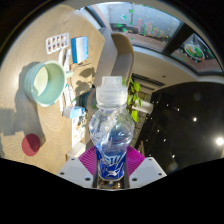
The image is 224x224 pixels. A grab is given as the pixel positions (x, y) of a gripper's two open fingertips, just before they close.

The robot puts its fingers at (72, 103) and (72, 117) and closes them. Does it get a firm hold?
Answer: Yes

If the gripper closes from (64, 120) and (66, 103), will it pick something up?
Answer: No

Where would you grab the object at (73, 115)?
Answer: [[70, 119], [71, 102]]

